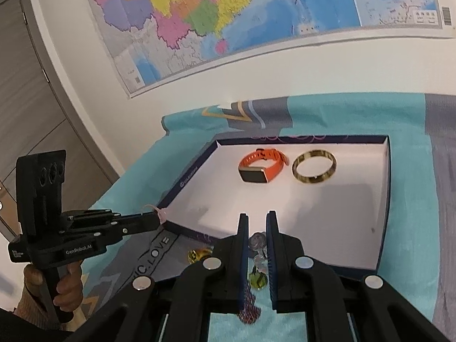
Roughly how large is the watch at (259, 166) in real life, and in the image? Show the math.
Physical span ≈ 6.9 cm
Endpoints: (243, 180), (278, 151)
Span in the image = √((278 - 243)² + (180 - 151)²) = 45 px
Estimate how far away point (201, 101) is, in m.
0.559
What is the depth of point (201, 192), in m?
0.352
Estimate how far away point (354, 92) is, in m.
0.349
